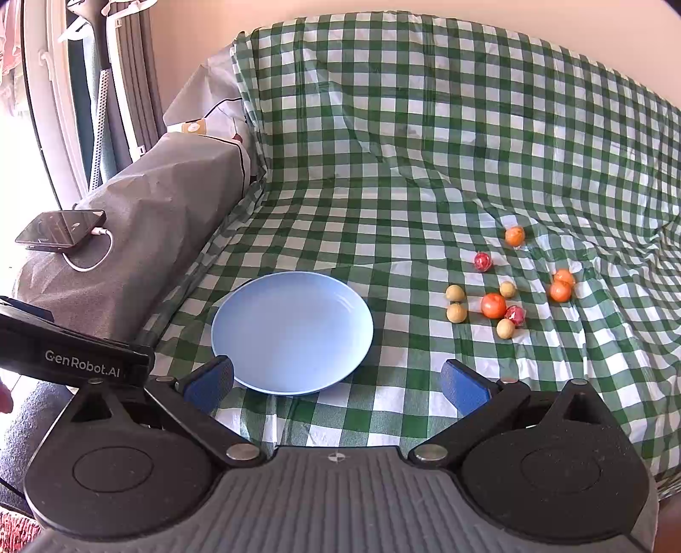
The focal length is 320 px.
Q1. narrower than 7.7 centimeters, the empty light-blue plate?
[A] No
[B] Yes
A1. [A] No

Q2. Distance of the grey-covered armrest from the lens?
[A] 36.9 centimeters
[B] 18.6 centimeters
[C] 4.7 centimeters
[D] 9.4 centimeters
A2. [A] 36.9 centimeters

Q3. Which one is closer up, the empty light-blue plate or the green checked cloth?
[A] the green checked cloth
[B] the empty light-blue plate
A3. [B] the empty light-blue plate

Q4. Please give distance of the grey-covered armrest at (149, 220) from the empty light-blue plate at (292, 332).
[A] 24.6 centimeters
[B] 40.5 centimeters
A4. [A] 24.6 centimeters

